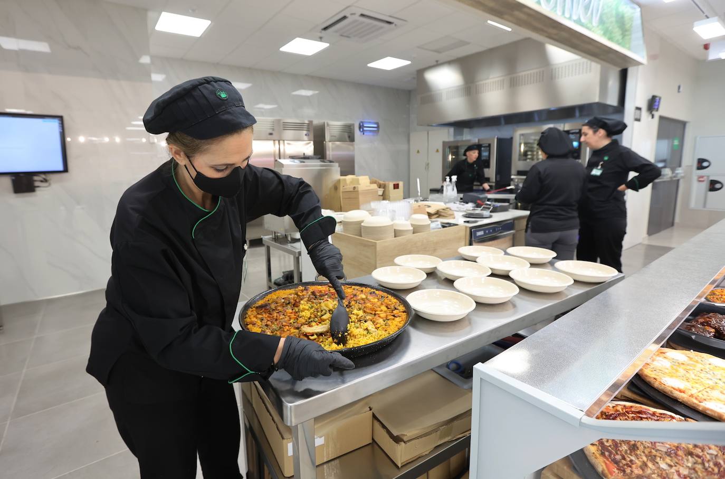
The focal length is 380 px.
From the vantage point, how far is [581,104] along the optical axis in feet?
17.4

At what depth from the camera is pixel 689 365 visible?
963 mm

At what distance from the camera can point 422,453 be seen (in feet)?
4.34

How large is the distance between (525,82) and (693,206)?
17.6 feet

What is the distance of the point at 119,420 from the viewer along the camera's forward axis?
1.23 meters

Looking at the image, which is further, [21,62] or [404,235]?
[21,62]

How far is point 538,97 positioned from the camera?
226 inches

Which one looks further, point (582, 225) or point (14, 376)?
point (582, 225)

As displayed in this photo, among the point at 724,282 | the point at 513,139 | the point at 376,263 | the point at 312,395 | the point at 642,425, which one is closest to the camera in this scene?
the point at 642,425

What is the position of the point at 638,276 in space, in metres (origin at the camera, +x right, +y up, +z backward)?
(1.03, -0.14, -1.42)

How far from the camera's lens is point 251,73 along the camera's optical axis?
7.59 metres

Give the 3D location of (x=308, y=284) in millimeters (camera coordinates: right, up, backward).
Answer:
(-231, -192, -1621)

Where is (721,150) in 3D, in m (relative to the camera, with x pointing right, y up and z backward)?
(7.14, 1.76, -7.54)

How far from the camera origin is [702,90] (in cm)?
756

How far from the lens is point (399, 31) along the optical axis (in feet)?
18.2

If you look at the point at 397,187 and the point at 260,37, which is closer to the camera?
the point at 397,187

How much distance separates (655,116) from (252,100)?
713cm

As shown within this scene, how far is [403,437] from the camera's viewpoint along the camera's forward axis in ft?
4.18

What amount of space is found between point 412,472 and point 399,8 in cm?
505

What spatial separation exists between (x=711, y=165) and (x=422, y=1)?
7.25 meters

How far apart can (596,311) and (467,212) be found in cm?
278

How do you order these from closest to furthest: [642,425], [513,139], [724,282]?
1. [642,425]
2. [724,282]
3. [513,139]

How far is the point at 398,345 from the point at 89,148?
4957mm
